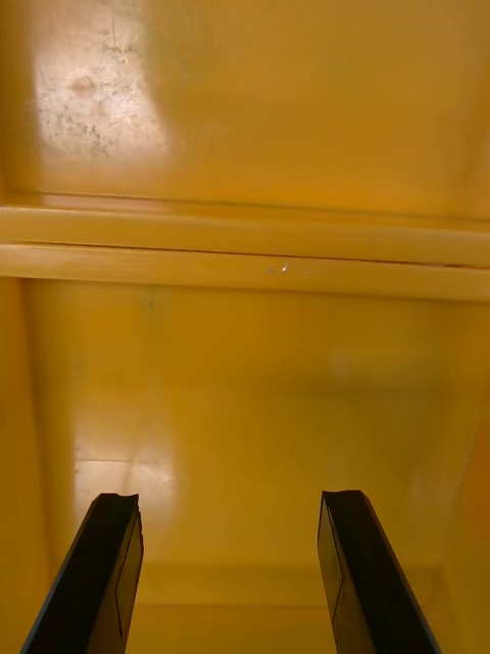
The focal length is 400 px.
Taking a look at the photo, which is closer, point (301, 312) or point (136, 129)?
point (136, 129)

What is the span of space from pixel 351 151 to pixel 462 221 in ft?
0.255

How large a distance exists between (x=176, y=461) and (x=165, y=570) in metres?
0.099

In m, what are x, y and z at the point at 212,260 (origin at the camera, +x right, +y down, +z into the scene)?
(-0.010, -0.025, 0.174)

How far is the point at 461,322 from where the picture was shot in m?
0.254

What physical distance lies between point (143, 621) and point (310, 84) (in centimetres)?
39.3

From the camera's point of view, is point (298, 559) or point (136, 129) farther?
point (298, 559)

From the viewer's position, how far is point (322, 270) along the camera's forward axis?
17.6 cm

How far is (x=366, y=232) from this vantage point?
0.173 m

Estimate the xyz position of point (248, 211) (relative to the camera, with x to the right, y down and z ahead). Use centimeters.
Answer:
(0.7, -5.8, 22.1)

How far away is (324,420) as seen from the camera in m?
0.271

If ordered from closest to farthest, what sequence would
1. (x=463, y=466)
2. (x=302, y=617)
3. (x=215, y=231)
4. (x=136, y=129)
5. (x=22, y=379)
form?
(x=215, y=231) → (x=136, y=129) → (x=22, y=379) → (x=463, y=466) → (x=302, y=617)

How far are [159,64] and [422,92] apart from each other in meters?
0.142

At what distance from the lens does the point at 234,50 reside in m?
0.208

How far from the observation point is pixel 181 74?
21.0 centimetres

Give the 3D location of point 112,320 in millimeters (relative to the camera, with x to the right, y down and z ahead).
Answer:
(-75, 2, 247)

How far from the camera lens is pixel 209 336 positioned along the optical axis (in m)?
0.252

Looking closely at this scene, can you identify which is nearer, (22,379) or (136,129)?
(136,129)

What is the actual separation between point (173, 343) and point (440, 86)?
21.0 centimetres

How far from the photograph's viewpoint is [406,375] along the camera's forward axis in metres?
0.263

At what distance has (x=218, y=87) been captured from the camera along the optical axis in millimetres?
213

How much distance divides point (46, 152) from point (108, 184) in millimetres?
37

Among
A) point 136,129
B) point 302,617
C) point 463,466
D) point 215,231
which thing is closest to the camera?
point 215,231
